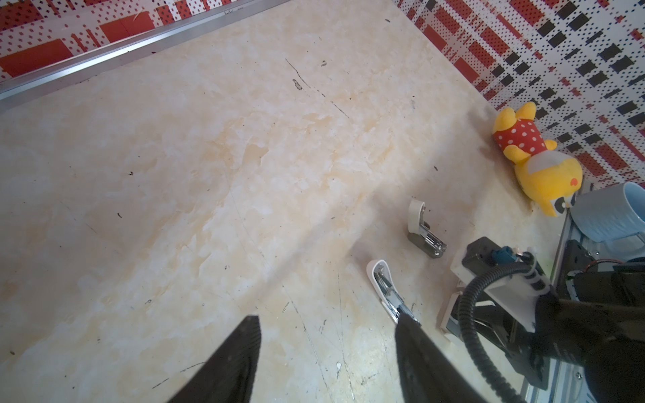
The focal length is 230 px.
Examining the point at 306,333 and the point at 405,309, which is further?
the point at 405,309

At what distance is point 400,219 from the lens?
36.4 cm

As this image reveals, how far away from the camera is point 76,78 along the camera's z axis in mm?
287

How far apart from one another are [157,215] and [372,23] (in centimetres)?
53.8

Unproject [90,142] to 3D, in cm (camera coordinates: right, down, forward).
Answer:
(-27.9, -6.1, 26.6)

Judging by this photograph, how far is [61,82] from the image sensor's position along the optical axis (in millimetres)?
282

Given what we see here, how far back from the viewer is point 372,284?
1.034 ft

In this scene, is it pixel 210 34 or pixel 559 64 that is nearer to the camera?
pixel 210 34

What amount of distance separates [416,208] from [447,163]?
179 mm

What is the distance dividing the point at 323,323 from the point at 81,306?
0.247 metres

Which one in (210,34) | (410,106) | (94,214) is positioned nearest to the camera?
(94,214)

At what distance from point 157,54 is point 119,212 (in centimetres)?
22.1

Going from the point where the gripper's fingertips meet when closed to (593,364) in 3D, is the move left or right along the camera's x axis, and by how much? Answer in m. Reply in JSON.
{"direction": "right", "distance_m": 0.189}

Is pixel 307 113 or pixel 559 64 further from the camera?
pixel 559 64

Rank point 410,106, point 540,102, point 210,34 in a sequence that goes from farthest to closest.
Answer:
point 540,102
point 410,106
point 210,34

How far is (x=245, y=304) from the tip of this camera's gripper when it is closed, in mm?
204

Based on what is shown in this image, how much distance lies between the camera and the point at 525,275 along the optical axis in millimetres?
224

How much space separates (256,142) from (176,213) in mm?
134

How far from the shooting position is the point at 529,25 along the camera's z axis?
47.6 cm

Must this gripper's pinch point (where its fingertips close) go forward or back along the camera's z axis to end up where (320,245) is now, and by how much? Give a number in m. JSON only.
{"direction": "forward", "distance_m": 0.217}

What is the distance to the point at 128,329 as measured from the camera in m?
0.226

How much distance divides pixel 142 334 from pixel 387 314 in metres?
0.281

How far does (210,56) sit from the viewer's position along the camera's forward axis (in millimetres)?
352

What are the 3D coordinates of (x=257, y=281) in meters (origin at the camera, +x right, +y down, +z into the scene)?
(-0.085, 0.094, 0.274)

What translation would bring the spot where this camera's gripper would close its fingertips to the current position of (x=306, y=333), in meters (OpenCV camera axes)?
(-0.024, 0.101, 0.179)

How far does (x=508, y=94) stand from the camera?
1.865ft

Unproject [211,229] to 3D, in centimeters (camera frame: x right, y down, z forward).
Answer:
(-14.1, 3.6, 27.7)
